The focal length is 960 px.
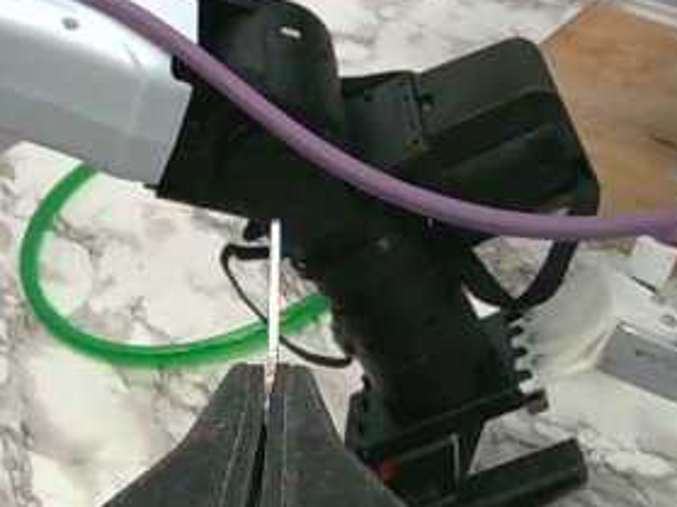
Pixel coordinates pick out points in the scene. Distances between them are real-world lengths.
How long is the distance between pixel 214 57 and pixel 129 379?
0.350 metres

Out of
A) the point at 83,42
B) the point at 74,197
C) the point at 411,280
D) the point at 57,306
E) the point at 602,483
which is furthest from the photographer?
the point at 74,197

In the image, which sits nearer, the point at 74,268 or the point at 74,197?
the point at 74,268

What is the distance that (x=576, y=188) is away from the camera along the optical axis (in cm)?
37.2

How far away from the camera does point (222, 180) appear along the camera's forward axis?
1.100ft

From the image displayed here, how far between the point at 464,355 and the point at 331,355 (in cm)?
22.4

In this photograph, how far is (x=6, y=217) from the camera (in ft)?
2.519

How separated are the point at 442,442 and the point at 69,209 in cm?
45.2

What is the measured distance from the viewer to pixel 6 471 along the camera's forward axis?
1.941ft

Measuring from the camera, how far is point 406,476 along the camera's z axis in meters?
0.406

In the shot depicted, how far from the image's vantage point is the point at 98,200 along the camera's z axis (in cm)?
76.3

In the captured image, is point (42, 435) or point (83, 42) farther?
point (42, 435)

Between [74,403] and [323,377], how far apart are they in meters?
0.167

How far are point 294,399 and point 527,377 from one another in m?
0.289

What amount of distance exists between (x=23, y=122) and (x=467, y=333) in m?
0.196

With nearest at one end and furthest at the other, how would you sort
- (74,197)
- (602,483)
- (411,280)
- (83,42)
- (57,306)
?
(83,42)
(411,280)
(602,483)
(57,306)
(74,197)

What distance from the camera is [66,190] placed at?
77.2 cm

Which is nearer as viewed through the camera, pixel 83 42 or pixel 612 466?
pixel 83 42

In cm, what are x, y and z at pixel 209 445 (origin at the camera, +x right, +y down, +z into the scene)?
(-1.5, 2.2, 10.7)

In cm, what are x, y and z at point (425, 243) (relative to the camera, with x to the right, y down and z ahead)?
(3.5, -0.4, 38.3)

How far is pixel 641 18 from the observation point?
0.790 meters

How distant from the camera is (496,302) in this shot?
0.410 m

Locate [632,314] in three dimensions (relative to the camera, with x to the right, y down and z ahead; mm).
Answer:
(118, 24, 386)
